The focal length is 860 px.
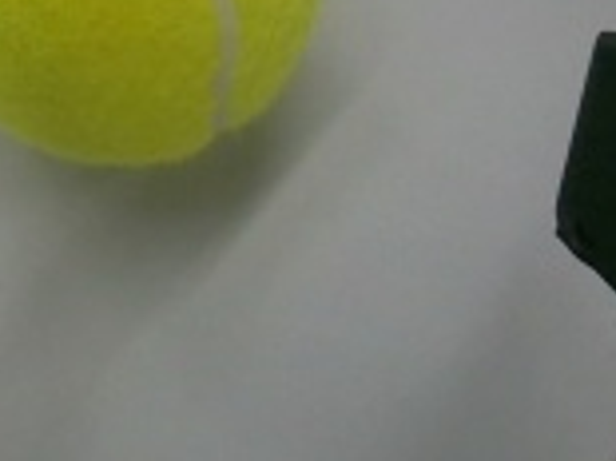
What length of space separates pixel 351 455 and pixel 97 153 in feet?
0.223

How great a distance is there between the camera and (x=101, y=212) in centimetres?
15.8

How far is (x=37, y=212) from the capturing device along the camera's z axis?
156mm

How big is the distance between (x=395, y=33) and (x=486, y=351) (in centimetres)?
6.5

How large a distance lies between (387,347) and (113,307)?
0.163ft

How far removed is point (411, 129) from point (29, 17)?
3.39 inches

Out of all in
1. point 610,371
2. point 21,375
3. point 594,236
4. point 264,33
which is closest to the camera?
point 594,236

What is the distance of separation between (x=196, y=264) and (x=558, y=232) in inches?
2.86

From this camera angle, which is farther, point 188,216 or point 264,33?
point 188,216

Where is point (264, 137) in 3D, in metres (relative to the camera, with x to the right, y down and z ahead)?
(-0.009, -0.018, 0.169)

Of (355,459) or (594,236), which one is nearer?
(594,236)

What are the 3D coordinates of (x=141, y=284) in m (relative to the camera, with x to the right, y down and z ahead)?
(-0.031, 0.010, 0.156)

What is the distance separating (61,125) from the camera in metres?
0.126

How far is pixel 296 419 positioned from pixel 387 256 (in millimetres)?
35

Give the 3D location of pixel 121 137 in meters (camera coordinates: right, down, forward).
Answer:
(-0.028, -0.014, 0.128)

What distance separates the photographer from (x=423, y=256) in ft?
0.554

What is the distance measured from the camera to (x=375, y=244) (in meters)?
0.168

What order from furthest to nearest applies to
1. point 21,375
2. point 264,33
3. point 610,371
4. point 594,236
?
point 610,371, point 21,375, point 264,33, point 594,236

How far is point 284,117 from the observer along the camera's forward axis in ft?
0.562

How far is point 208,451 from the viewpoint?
0.151 meters

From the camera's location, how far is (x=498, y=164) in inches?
6.98

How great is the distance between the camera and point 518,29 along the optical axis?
187 mm

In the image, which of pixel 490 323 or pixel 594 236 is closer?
pixel 594 236
